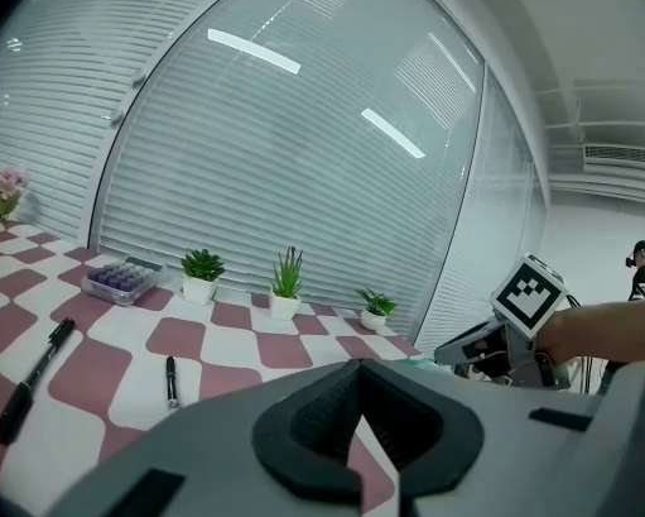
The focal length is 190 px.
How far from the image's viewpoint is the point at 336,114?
439 millimetres

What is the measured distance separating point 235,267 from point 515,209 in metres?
1.68

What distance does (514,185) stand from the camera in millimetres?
866

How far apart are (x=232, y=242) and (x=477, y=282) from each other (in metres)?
1.15

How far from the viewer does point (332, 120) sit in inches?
17.36

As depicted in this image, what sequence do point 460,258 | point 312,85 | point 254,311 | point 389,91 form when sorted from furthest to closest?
point 460,258
point 389,91
point 312,85
point 254,311

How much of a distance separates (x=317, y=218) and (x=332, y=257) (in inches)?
4.52

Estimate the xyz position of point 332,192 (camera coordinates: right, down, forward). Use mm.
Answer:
(24, -172, 486)

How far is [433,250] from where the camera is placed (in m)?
0.66

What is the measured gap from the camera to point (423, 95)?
50.3cm

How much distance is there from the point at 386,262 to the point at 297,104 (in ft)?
1.70

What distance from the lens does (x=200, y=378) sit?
0.527 feet

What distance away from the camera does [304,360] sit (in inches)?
9.80

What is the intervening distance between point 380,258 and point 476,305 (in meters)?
0.84

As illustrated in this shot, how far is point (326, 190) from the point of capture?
1.571 feet

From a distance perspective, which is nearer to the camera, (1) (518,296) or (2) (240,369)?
(1) (518,296)

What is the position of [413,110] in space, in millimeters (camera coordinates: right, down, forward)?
(289, -510, 505)

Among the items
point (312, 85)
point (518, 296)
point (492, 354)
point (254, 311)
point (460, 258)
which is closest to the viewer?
point (518, 296)

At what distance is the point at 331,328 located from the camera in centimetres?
37.9

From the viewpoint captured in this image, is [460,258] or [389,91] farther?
[460,258]

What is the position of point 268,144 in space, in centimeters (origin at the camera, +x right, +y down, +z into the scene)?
(-13.3, -26.3, 40.9)

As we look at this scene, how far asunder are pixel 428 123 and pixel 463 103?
0.33m

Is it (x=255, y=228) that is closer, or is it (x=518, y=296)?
(x=518, y=296)
